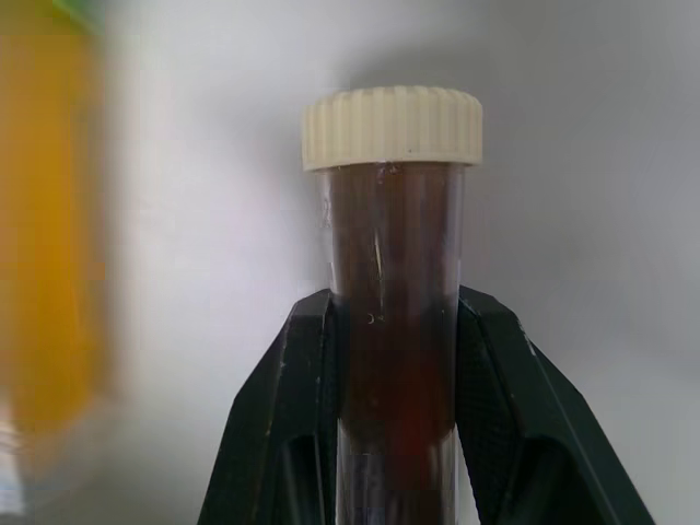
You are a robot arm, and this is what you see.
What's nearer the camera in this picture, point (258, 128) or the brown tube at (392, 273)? The brown tube at (392, 273)
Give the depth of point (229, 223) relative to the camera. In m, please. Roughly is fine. 0.11 metres
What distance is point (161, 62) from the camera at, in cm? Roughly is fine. 10 centimetres
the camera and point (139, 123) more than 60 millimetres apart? Yes
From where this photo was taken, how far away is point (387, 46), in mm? 98 millimetres
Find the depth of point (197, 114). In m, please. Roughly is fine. 0.11 metres
